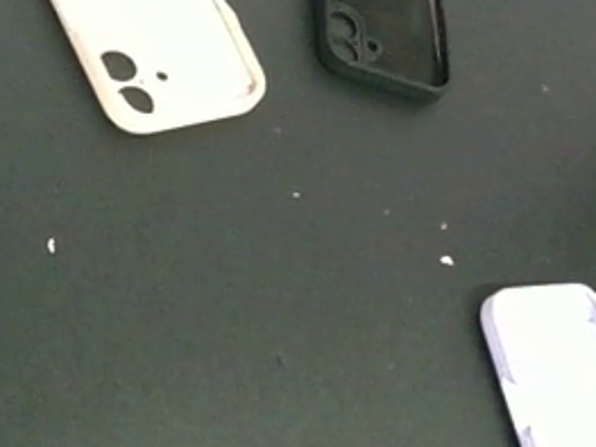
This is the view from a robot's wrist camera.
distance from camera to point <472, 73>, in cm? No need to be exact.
48 cm

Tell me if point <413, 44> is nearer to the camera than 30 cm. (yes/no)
No

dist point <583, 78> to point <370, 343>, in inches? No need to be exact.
10 in

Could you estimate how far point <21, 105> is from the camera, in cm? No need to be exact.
35 cm

